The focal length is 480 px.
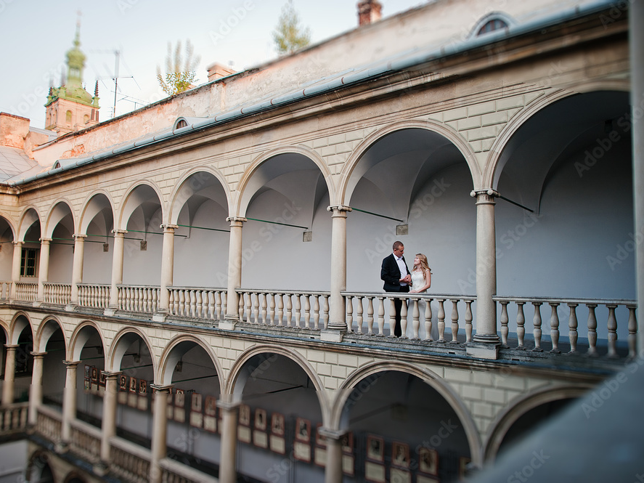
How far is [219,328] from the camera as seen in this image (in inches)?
402

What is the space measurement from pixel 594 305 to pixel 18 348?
65.0 ft

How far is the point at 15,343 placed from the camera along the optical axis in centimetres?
1763

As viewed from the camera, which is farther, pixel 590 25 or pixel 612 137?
pixel 612 137

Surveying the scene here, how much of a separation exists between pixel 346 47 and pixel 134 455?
1132 cm

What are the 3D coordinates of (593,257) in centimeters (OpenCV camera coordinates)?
(503, 30, 885)

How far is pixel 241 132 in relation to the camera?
10.2 m

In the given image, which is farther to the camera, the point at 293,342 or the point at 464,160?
the point at 464,160

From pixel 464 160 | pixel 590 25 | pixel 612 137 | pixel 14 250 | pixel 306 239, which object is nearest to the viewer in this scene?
pixel 590 25

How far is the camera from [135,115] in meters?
17.0

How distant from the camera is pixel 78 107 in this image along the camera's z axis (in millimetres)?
37792

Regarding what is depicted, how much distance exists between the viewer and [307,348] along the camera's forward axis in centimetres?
865

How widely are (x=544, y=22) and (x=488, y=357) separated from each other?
14.4ft

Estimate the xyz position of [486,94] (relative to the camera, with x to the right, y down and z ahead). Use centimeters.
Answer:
(239, -214, 694)

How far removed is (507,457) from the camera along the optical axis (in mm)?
1222

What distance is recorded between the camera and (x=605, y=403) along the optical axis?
1.41 metres

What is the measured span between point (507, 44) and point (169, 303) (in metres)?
9.13

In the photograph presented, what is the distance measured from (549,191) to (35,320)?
640 inches

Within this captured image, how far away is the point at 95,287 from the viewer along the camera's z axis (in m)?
14.0

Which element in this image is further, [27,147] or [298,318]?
[27,147]

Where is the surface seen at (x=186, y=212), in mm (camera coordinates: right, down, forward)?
(-4526, -974, 16110)

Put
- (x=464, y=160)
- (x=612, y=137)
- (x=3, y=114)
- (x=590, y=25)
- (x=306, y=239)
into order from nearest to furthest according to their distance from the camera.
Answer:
(x=590, y=25), (x=612, y=137), (x=464, y=160), (x=306, y=239), (x=3, y=114)

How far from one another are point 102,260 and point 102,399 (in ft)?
24.9
